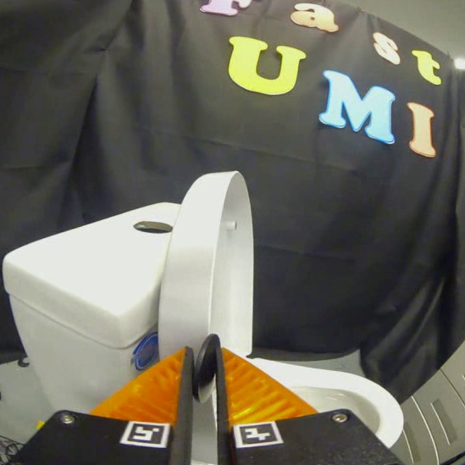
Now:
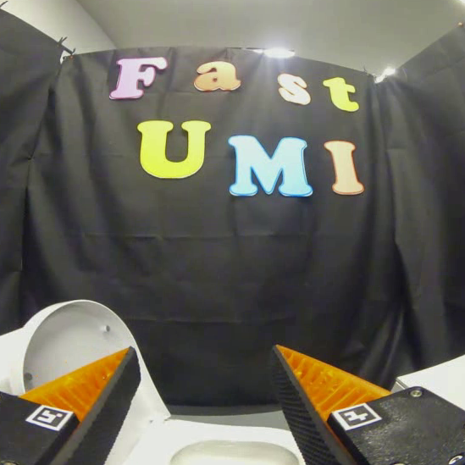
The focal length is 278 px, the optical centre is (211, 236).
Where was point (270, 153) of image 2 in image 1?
[361, 95]
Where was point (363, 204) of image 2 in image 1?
[432, 168]
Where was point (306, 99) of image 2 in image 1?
[396, 60]
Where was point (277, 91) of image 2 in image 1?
[371, 44]
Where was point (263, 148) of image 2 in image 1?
[355, 89]
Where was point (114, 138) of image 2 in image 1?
[202, 45]
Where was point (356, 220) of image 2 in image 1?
[424, 180]
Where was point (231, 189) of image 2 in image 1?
[321, 116]
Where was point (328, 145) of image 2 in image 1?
[411, 105]
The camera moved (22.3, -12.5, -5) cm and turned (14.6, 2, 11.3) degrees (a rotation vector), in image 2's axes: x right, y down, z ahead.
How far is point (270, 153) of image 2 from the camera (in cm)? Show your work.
Match in image 1: (361, 95)
Lens distortion: too large to triangulate
Estimated depth ≈ 113.1 cm
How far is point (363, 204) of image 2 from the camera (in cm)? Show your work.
Match in image 1: (432, 168)
Lens distortion: too large to triangulate
Estimated depth ≈ 108.5 cm
